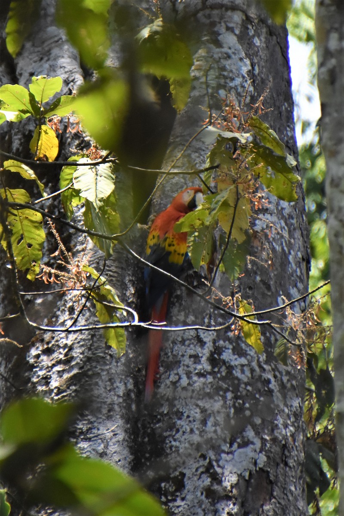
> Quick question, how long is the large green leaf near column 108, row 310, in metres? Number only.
0.34
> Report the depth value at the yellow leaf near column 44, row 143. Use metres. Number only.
3.14
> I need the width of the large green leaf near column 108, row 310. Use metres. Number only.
0.10
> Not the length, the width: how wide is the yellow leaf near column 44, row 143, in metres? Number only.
0.10
